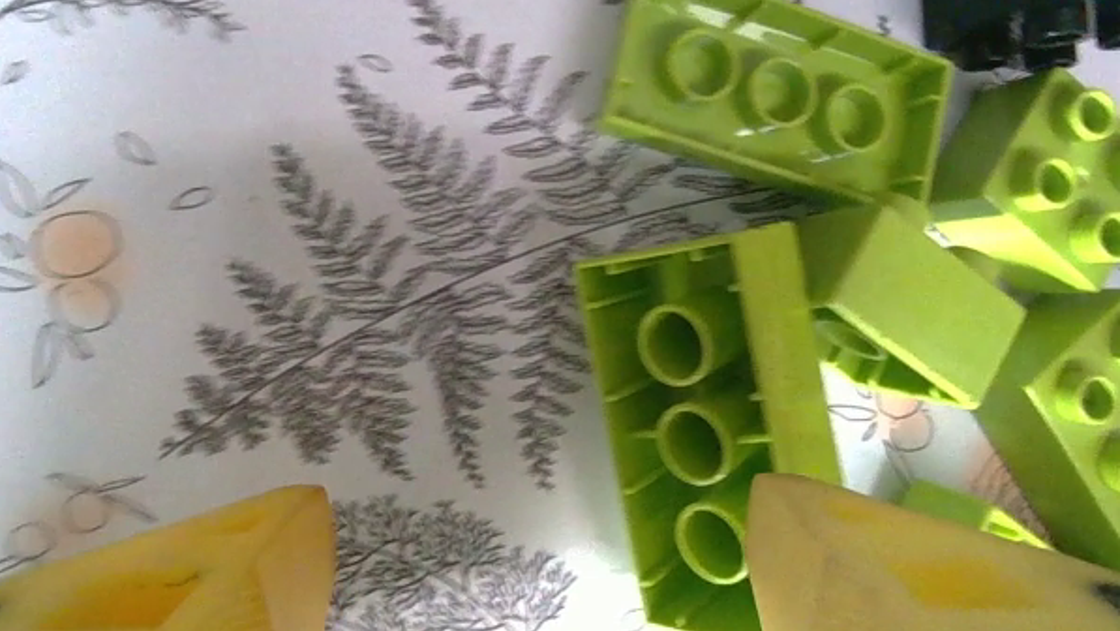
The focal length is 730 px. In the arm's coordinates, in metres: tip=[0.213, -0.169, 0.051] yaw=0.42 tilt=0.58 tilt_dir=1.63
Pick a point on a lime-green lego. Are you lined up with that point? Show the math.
Lime-green lego: at (700, 340)
Spot straight below the gripper: (490, 460)
Error right in the picture ≈ 0.034 m
Error up in the picture ≈ 0.021 m
Picture right, in the arm's axes = (cos(yaw), sin(yaw)) = (cos(0.42), sin(0.42)) = (0.913, 0.408)
Picture up, in the arm's axes = (-sin(yaw), cos(yaw)) = (-0.408, 0.913)
Move = error right · picture right + error up · picture up = 0.034 · (0.913, 0.408) + 0.021 · (-0.408, 0.913) = (0.022, 0.033) m
New position = tip + move = (0.213, -0.169) + (0.022, 0.033) = (0.235, -0.136) m
Length of the move = √(0.022² + 0.033²) = 0.040 m
Lined up (within 0.02 m)? 0.040 ≥ 0.02, so no
